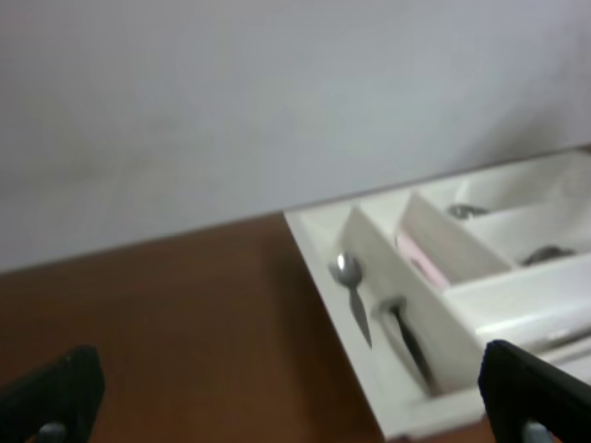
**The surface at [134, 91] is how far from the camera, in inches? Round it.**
Its depth is about 21 in.

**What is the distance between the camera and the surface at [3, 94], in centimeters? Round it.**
It's roughly 51 cm from the lens.

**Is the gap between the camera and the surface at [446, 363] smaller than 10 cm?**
no

